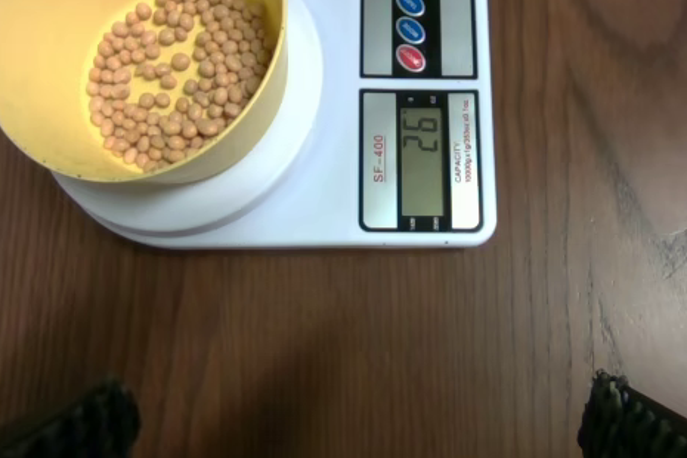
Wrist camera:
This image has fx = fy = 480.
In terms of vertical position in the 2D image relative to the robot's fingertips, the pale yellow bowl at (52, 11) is further up.
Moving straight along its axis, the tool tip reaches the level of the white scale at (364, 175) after 0.138 m.
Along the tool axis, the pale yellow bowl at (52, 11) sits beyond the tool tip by 0.150 m.
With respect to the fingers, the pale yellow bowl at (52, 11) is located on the left.
